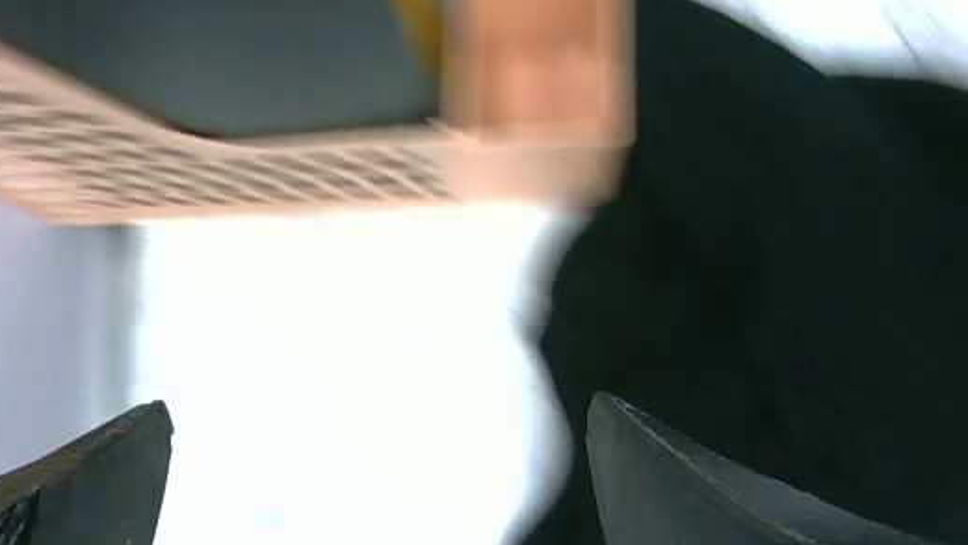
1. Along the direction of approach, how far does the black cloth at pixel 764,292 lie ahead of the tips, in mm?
130 mm
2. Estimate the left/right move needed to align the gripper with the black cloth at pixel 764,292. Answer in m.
0.17 m right
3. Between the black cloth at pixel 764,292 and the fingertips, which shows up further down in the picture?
the fingertips
